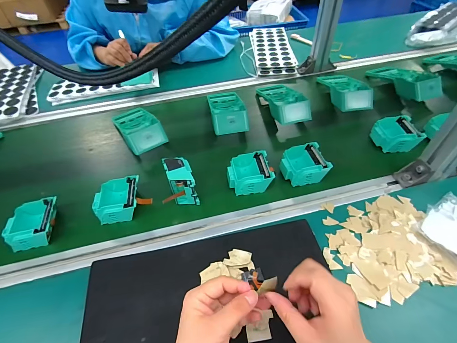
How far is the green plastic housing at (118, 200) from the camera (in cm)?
47.2
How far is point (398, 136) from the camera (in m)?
0.53
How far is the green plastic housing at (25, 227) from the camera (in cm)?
43.9
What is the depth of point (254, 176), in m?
0.48
